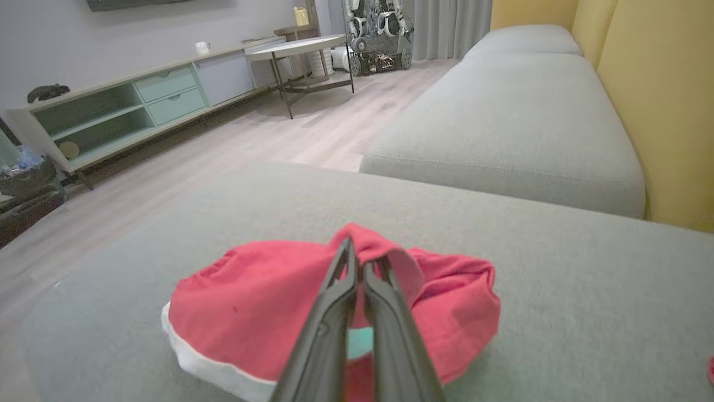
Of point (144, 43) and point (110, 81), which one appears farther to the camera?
point (144, 43)

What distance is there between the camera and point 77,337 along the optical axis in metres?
0.308

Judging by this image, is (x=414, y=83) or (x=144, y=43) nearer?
(x=144, y=43)

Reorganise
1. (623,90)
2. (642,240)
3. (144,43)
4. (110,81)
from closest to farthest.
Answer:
1. (642,240)
2. (623,90)
3. (110,81)
4. (144,43)

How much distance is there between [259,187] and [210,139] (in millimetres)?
1844

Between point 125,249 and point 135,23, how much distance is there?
2.313 metres

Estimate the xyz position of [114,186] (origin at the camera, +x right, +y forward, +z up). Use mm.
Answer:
(-1450, 1593, 223)

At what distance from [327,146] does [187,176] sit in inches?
31.77

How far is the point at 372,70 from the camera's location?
3.028 meters

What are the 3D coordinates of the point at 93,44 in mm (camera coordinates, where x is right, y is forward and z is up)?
(-1678, 1641, 1136)

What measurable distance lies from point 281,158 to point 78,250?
38.91 inches

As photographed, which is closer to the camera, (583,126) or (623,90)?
(583,126)

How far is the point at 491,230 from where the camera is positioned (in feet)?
1.063

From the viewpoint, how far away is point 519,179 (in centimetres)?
50.6

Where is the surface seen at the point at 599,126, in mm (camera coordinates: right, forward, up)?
(511, 561, 205)

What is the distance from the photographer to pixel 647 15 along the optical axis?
0.650 m

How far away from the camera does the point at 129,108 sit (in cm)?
167.7

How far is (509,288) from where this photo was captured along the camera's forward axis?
254mm

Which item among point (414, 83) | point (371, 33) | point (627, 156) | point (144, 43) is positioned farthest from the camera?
point (371, 33)

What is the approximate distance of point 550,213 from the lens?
0.349 meters

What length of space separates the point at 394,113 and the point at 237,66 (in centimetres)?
139.5

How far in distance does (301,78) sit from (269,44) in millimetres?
802

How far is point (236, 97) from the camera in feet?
7.515
